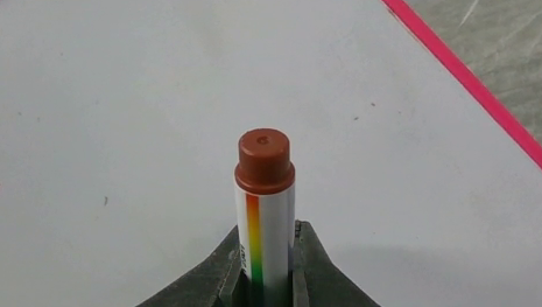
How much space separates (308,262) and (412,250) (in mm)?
82

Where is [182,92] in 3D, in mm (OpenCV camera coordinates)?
(-32, -22, 186)

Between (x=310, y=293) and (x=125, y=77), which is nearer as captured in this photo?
(x=310, y=293)

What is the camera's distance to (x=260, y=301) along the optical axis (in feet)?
0.34

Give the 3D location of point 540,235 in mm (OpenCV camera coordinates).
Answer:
(100, 30, 182)

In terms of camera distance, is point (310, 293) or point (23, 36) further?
point (23, 36)

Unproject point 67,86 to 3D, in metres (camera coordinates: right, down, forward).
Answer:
(-0.072, -0.023, 0.183)

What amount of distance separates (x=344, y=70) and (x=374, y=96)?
0.01m

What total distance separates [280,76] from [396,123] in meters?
0.05

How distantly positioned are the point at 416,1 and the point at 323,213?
0.40 metres

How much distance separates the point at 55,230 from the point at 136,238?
2.7cm

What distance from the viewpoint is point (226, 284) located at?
0.10 metres

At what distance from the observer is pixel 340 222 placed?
0.587 feet

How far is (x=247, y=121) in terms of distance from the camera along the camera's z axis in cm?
18.5

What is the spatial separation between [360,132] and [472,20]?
31.1cm

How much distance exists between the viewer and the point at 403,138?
187mm

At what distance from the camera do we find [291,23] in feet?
0.64

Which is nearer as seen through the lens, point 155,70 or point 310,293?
point 310,293

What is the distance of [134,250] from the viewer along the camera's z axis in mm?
175

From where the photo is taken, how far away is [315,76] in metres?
0.19

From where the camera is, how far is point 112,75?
0.607 ft
